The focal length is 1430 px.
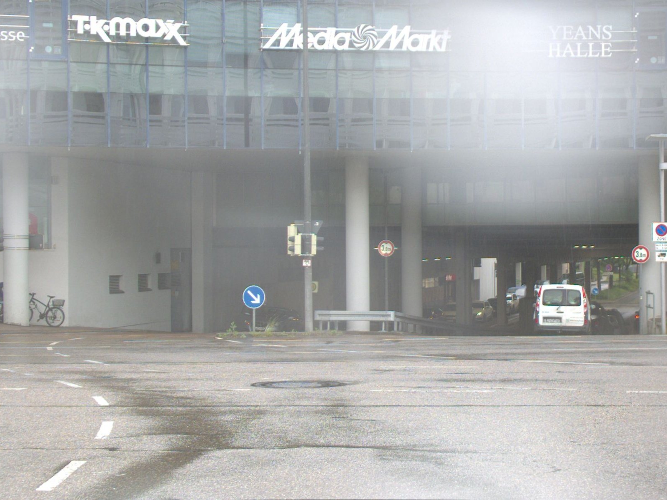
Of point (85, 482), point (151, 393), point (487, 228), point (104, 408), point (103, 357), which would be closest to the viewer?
point (85, 482)

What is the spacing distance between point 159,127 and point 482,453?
110 feet

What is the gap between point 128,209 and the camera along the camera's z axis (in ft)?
170

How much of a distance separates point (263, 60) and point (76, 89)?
931 centimetres

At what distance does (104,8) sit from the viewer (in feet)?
149

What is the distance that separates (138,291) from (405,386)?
117 ft

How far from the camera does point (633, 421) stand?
13.5m

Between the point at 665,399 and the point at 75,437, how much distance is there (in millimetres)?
6746

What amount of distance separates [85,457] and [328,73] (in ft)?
114

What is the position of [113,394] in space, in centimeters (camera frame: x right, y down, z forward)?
(-264, 172, 1719)

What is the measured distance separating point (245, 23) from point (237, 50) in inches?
36.2

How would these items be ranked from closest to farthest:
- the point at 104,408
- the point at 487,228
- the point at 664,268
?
the point at 104,408 < the point at 664,268 < the point at 487,228

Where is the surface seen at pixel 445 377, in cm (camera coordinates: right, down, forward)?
(150, 169, 1905)

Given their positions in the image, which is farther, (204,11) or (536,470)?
(204,11)

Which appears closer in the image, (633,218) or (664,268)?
(664,268)

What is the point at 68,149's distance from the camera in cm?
4488

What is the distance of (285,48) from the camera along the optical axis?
147ft

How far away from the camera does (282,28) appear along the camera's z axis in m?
44.7

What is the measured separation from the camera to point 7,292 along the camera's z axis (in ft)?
154

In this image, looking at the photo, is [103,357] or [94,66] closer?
[103,357]

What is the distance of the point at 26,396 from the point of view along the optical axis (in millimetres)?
16960

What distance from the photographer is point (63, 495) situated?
9327 mm

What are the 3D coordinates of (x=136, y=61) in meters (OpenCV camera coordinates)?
(-5.99, -5.70, 43.60)
